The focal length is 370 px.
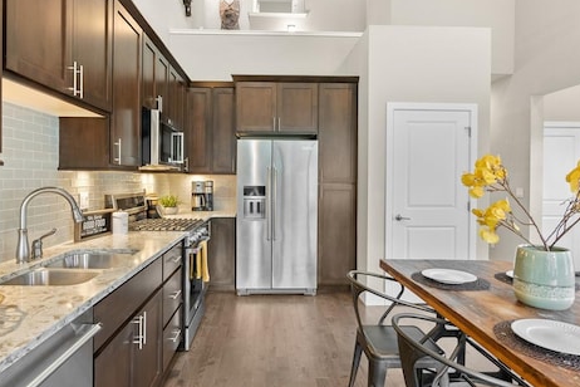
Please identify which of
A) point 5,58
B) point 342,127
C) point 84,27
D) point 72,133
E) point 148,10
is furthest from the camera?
point 342,127

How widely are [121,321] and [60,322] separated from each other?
22.2 inches

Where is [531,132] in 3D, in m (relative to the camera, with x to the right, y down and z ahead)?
(3.14, -0.80, 5.02)

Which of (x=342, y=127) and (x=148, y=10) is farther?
(x=342, y=127)

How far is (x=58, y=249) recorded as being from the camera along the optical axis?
2230 mm

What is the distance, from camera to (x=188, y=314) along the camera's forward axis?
9.95ft

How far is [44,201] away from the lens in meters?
2.22

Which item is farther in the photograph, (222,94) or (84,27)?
(222,94)

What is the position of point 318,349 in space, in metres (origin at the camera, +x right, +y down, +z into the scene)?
(0.22, 1.25, 3.06)

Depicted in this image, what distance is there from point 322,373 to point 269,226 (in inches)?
76.5

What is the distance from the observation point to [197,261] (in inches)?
130

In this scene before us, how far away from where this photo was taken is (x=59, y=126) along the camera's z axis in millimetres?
2337

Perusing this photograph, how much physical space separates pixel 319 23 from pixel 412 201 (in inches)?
138

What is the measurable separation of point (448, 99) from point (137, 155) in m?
3.30

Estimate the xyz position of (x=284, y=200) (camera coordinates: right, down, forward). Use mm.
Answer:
(-75, 76, 4349)

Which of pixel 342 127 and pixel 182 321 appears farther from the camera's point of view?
pixel 342 127

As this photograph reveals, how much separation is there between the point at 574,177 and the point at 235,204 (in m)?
4.09

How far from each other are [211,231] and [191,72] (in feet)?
7.68

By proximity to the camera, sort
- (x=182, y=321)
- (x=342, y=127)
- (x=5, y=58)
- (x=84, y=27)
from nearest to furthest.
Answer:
1. (x=5, y=58)
2. (x=84, y=27)
3. (x=182, y=321)
4. (x=342, y=127)

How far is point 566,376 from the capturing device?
42.0 inches

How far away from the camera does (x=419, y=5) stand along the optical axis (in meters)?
5.04

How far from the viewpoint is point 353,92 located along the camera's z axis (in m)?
4.56

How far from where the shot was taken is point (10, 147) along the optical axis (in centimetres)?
190
